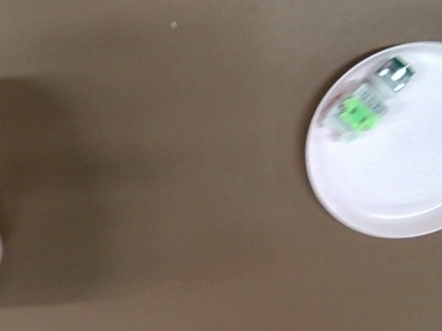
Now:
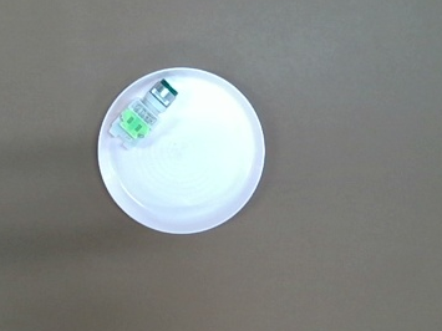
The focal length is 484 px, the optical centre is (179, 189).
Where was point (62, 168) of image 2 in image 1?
[258, 165]
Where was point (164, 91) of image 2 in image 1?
[398, 73]
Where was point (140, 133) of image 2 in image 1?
[364, 126]
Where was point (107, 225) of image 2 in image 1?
[307, 228]
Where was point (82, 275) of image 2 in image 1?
[274, 281]
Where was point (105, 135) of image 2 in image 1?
[316, 127]
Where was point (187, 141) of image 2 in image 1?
[415, 130]
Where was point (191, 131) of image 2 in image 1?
[421, 118]
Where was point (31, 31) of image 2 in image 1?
[227, 0]
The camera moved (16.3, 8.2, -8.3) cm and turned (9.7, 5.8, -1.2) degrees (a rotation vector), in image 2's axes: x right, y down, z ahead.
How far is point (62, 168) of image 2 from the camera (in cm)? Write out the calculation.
Same point in image 1: (258, 165)
Lens distortion: small
Corrected for the turn = (258, 165) rotated by (-9.7, -5.8, 1.2) degrees = (208, 248)
Disparity in x = 208 - 62 = 146 px
Pixels from centre = 208 - 179 = 29 px
Depth = (focal length · move right - pixels from centre · move ahead) / disparity = (484 · 16.3 - 29 · (-8.3)) / 146 = (7889.2 - (-240.7)) / 146 = 8129.9 / 146 = 55.7 cm
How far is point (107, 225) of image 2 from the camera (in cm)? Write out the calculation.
Same point in image 1: (307, 228)
Lens distortion: small
Corrected for the turn = (307, 228) rotated by (-9.7, -5.8, 1.2) degrees = (257, 313)
Disparity in x = 257 - 107 = 150 px
Pixels from centre = 257 - 179 = 78 px
Depth = (focal length · move right - pixels from centre · move ahead) / disparity = (484 · 16.3 - 78 · (-8.3)) / 150 = (7889.2 - (-647.4)) / 150 = 8536.6 / 150 = 56.9 cm
